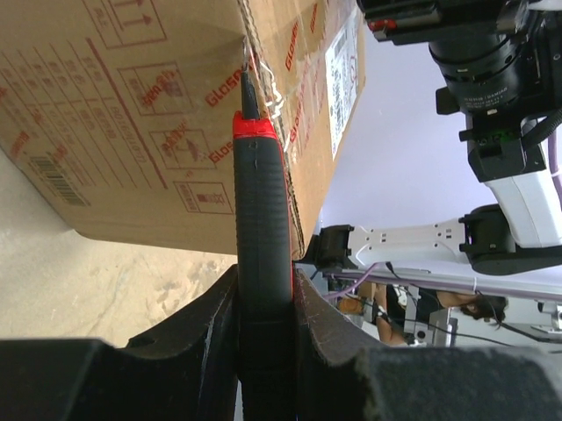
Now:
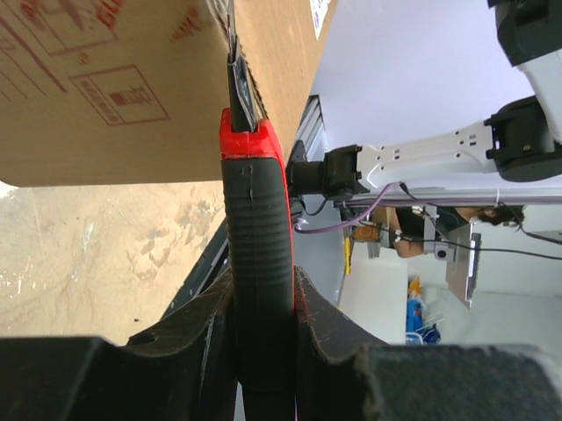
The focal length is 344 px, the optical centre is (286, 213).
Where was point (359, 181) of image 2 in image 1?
[349, 257]
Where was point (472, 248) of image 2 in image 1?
[449, 332]
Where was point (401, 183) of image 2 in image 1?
[387, 262]
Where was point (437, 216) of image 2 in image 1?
[419, 297]
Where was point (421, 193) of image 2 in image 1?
[405, 273]
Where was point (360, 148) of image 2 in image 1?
[352, 228]
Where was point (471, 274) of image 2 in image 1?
hidden
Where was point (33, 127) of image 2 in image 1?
[128, 203]
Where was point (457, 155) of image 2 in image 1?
[435, 245]
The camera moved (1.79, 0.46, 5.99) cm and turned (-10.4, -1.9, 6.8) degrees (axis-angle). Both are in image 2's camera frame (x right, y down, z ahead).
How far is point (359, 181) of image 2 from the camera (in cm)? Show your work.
Match in image 1: (349, 257)
Lens distortion: small
With the camera's turn undone = (349, 257) rotated by (10.4, 1.9, -6.8) degrees = (362, 186)
Parallax in y = 186 − 181 = 5 px, too small to triangulate
Estimated depth ≈ 56.2 cm
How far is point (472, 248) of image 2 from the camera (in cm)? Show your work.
Match in image 1: (449, 332)
Lens distortion: small
With the camera's turn undone = (449, 332) rotated by (10.4, 1.9, -6.8) degrees = (465, 247)
Parallax in x = 465 − 472 = -7 px, too small to triangulate
Estimated depth ≈ 75.4 cm
